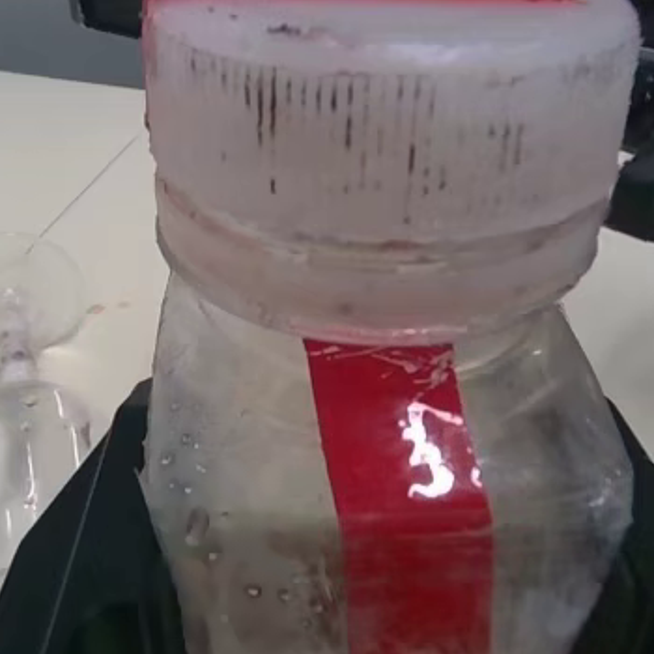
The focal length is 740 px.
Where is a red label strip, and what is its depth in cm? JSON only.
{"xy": [410, 499], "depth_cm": 5.6}
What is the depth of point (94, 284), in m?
0.391
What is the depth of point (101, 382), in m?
0.336
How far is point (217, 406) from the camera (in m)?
0.062
